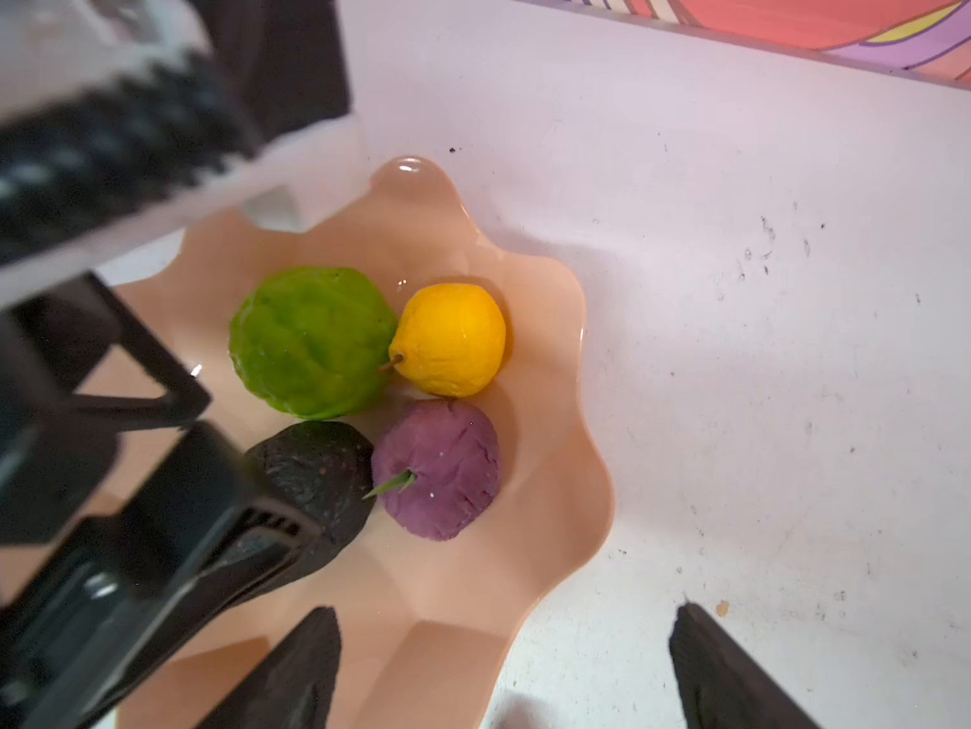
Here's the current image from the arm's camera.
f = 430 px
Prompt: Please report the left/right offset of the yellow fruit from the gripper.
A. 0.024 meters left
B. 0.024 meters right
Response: A. 0.024 meters left

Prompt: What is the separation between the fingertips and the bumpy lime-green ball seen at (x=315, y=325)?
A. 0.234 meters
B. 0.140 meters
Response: B. 0.140 meters

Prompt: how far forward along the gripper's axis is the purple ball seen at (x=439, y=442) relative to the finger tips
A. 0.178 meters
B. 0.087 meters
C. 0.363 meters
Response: B. 0.087 meters

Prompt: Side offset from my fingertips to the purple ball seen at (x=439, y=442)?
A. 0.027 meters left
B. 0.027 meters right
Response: A. 0.027 meters left

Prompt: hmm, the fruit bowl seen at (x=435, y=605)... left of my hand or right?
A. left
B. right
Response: A. left

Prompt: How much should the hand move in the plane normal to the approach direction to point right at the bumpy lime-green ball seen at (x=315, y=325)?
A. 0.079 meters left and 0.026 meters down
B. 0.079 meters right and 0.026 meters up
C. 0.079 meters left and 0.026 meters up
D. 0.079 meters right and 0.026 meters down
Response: C. 0.079 meters left and 0.026 meters up

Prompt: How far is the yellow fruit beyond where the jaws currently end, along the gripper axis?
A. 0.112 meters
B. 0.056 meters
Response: A. 0.112 meters

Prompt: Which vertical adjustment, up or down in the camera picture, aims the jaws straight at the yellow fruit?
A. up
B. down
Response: A. up

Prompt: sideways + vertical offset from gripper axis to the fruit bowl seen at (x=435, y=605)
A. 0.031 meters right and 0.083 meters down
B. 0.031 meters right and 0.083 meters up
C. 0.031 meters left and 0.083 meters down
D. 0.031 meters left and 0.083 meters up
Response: C. 0.031 meters left and 0.083 meters down

